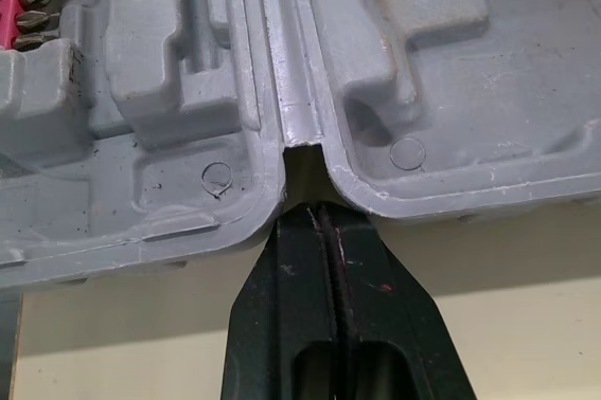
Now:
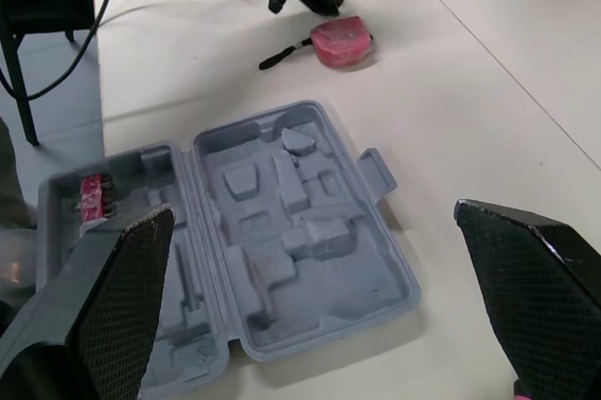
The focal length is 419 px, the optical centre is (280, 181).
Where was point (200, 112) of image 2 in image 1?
out of view
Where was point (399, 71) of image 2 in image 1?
out of view
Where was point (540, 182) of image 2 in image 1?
out of view
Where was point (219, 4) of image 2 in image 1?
out of view
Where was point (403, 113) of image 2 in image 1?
out of view
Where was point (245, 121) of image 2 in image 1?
out of view
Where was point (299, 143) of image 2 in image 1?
out of view
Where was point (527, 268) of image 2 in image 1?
on the gripper
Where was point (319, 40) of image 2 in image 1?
out of view
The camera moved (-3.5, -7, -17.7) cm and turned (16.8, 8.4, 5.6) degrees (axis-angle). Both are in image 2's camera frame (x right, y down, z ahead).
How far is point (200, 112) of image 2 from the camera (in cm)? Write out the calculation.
Same point in image 1: out of view, so can't triangulate
Depth ≈ 39.9 cm
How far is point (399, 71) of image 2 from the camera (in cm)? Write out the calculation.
Same point in image 1: out of view, so can't triangulate
Depth ≈ 40.8 cm
